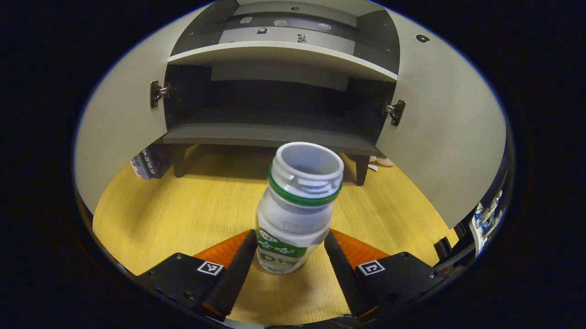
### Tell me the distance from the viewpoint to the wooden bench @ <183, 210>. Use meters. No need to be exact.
0.21 m

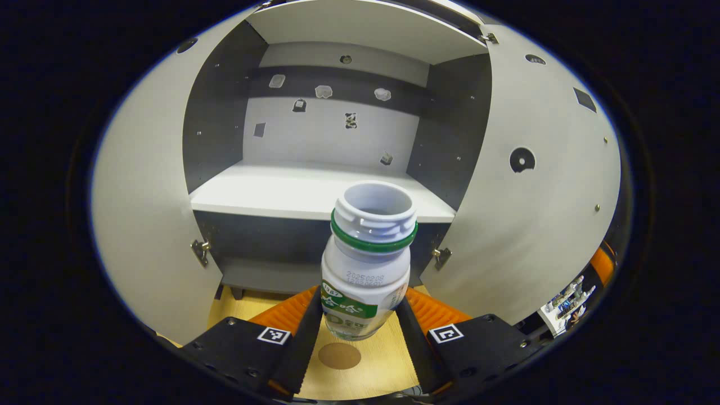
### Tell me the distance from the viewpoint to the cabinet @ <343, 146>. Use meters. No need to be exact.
0.47 m

